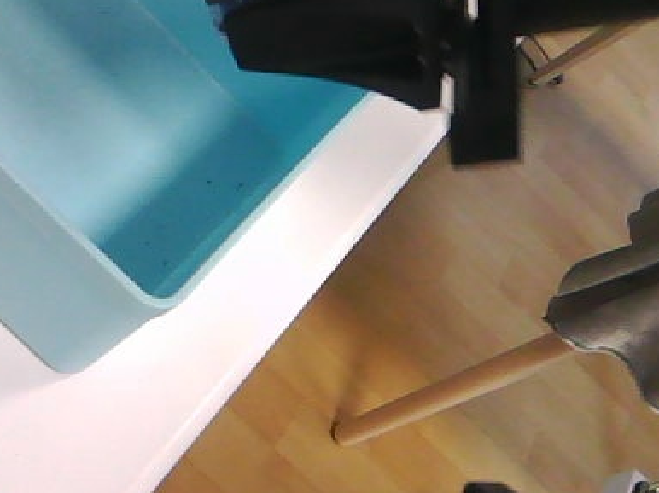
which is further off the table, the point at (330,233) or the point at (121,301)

point at (121,301)

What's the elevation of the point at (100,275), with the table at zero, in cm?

9.7

